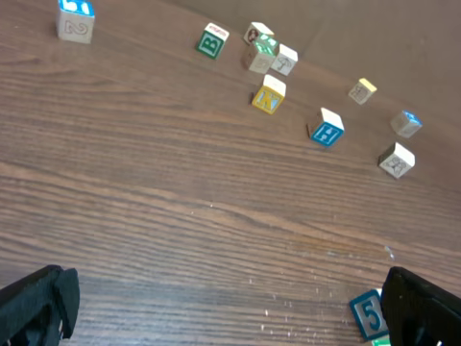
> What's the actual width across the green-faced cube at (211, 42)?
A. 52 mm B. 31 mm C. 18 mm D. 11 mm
B
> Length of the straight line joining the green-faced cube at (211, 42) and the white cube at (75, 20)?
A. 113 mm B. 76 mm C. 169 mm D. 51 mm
C
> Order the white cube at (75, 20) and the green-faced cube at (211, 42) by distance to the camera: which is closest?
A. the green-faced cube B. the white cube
B
